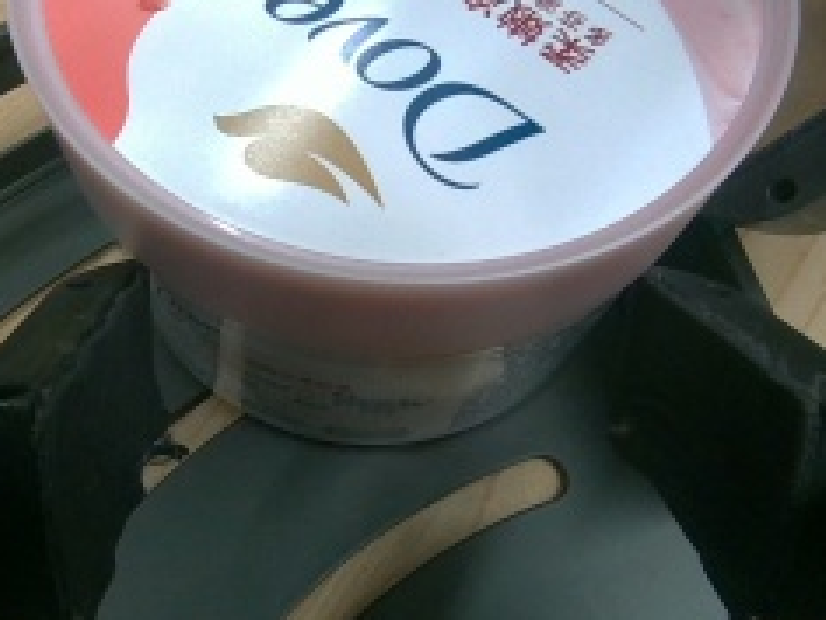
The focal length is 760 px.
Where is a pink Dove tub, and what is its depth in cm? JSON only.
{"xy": [407, 85], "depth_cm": 7.5}
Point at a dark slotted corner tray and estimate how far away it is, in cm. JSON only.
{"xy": [561, 614], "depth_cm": 12.5}
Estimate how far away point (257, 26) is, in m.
0.083
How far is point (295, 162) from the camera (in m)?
0.071
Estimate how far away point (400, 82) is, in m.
0.075
